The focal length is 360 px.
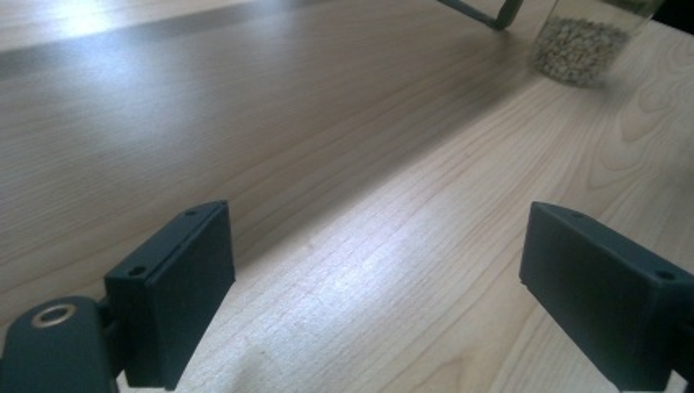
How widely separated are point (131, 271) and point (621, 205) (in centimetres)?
23.9

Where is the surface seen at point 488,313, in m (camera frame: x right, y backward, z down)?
(0.059, -0.148, 0.049)

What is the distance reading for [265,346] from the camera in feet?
0.42

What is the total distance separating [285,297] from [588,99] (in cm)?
27.6

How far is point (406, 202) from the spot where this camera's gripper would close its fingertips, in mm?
72

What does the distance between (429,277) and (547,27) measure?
24.9 centimetres

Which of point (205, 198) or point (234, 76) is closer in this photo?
point (205, 198)

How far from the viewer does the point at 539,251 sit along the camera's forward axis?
0.09 metres

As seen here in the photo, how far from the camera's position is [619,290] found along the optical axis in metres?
0.06

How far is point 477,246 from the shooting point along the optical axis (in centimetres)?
17.0

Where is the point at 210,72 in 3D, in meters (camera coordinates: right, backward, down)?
(-0.090, -0.235, -0.082)

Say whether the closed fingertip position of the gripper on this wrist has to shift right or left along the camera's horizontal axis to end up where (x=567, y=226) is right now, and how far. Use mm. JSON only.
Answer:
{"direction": "right", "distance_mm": 39}

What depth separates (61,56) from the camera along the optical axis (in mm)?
225

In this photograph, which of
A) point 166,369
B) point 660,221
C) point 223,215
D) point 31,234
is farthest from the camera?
point 660,221

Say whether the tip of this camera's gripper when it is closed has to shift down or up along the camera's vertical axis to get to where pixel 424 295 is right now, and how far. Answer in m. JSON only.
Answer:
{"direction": "down", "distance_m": 0.034}

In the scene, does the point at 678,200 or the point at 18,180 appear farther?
the point at 678,200

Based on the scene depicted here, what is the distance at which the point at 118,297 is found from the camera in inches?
2.44

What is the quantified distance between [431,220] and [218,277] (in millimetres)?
115

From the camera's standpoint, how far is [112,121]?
19.3 centimetres

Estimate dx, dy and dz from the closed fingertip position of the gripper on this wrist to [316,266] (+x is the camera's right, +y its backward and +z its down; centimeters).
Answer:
(-2.2, -3.9, 2.2)

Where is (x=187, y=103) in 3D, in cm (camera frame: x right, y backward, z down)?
(-9.5, -21.1, -5.6)

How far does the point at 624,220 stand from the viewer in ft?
0.64

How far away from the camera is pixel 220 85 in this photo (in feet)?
0.74

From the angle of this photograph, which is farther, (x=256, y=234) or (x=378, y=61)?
(x=378, y=61)

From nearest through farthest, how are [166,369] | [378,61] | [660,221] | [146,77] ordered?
1. [166,369]
2. [660,221]
3. [146,77]
4. [378,61]

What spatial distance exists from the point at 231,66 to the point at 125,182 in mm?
114

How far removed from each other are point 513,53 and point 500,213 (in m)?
0.20
